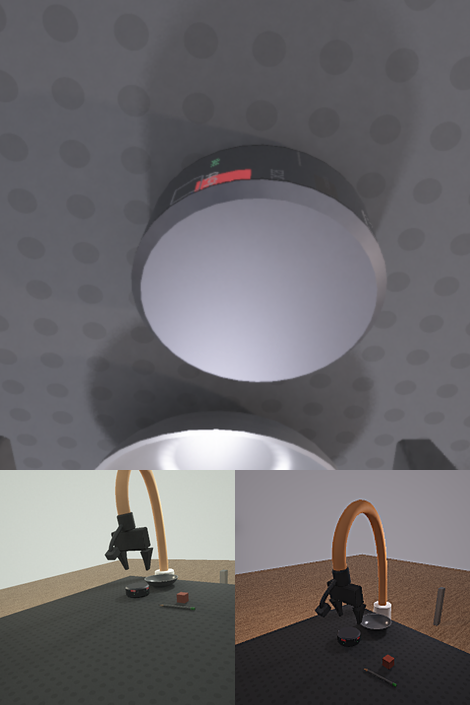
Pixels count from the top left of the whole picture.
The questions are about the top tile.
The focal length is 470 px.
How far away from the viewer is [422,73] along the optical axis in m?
0.145

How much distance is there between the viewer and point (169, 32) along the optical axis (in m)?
0.144

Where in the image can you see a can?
(260, 266)

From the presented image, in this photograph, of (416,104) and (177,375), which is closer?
(416,104)

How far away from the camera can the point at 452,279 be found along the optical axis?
0.613 feet

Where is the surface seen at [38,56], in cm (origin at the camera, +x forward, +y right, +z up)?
(15.0, -6.1, 5.6)

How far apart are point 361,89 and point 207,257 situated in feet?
0.240

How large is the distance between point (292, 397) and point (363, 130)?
0.139m

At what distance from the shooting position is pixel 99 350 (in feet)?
0.720

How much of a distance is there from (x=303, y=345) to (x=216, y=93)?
0.091m

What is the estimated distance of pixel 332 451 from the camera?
0.829ft

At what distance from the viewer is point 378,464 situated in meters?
0.258

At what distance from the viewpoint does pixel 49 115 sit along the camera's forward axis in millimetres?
160

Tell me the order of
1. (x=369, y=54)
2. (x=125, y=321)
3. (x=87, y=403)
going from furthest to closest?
1. (x=87, y=403)
2. (x=125, y=321)
3. (x=369, y=54)

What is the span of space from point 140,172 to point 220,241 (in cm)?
4.7

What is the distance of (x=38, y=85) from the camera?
0.509ft

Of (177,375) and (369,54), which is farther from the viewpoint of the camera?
(177,375)

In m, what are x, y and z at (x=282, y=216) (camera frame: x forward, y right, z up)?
(0.135, 0.014, 0.005)
